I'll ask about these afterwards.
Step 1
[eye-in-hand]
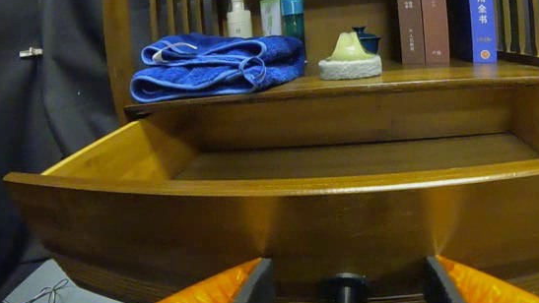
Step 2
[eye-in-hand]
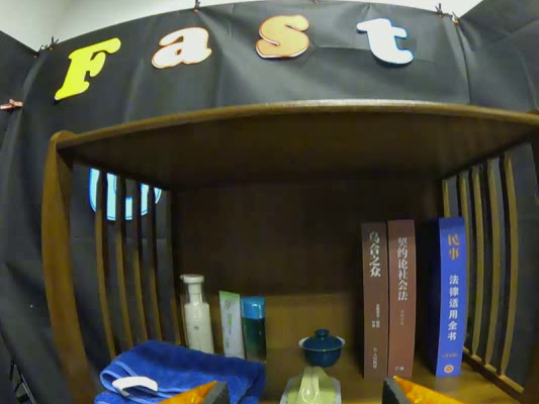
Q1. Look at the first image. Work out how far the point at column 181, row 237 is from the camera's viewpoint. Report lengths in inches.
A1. 5.9 inches.

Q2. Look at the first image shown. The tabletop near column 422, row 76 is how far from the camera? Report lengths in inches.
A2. 11.5 inches.

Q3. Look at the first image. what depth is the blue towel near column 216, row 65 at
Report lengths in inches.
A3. 12.8 inches.

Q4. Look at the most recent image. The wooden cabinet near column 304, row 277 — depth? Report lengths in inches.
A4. 23.8 inches.

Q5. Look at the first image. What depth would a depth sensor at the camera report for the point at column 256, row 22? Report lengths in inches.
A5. 24.4 inches.

